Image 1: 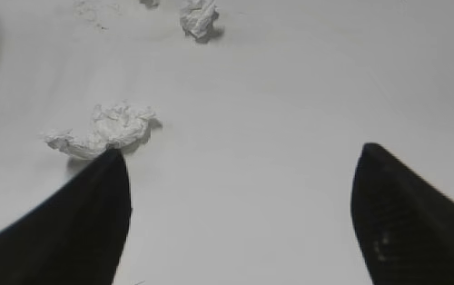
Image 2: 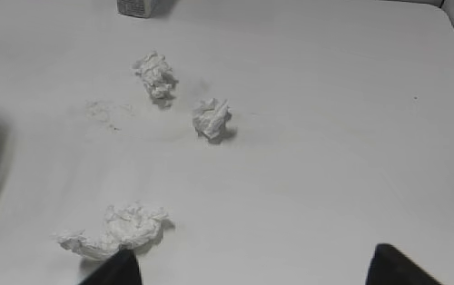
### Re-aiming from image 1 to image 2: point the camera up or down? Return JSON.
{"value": "up"}

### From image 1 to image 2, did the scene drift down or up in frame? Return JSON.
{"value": "down"}

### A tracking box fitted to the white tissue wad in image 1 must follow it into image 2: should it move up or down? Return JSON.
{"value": "down"}

